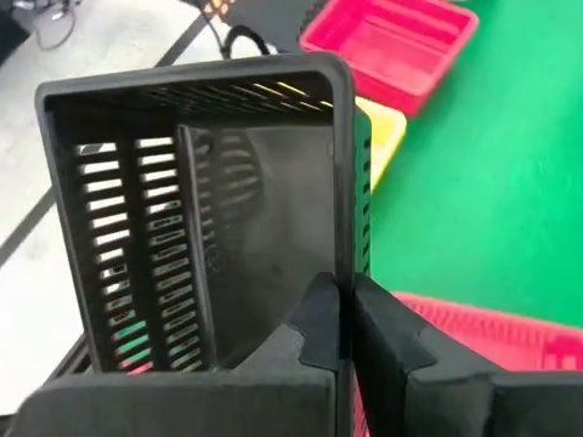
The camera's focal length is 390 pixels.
foreground pick, pixel column 20, row 247 vs pixel column 569, row 311: Pixel column 569, row 311.
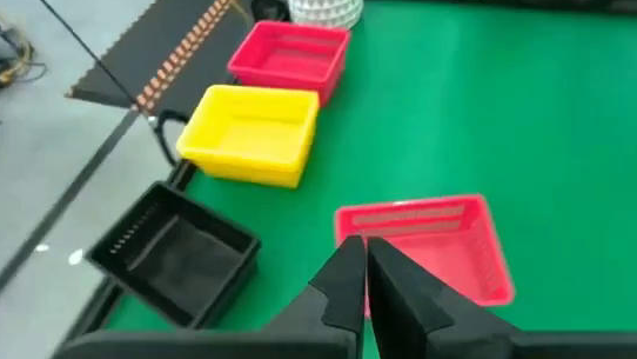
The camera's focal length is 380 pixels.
foreground pick, pixel column 465, row 110 vs pixel column 152, row 5: Pixel column 465, row 110.
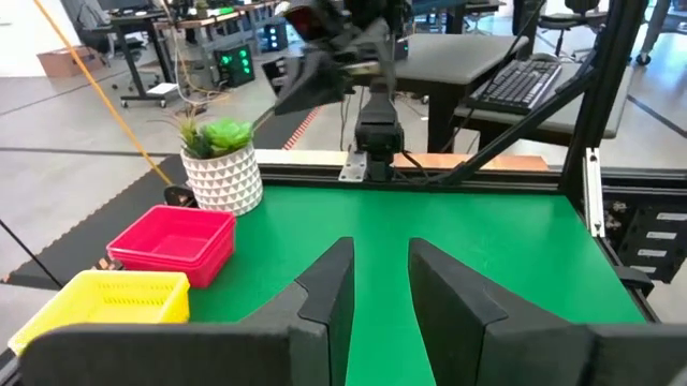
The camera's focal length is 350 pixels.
foreground pick, pixel column 327, row 24 vs pixel column 57, row 253: Pixel column 327, row 24.
